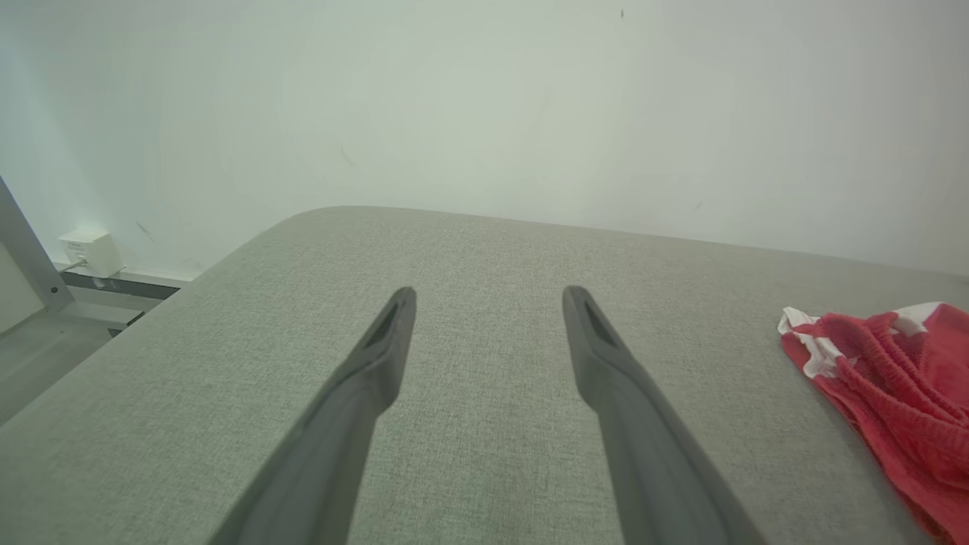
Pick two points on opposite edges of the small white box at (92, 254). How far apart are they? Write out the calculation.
Physical size ≈ 11.9 cm
Opposite edges: (80, 229), (104, 277)
Size in the image = √((104 − 80)² + (277 − 229)²) = 54 px
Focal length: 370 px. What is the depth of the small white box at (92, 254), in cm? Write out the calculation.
Distance from the camera = focal length × physical size ÷ size in the image = 370 × 11.9 ÷ 54 = 81.5 cm
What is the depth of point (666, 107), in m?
0.529
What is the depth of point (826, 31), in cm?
46.0
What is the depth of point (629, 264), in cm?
36.8
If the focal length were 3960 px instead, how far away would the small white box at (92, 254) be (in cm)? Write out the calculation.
Distance from the camera = focal length × physical size ÷ size in the image = 3960 × 11.9 ÷ 54 = 872.7 cm
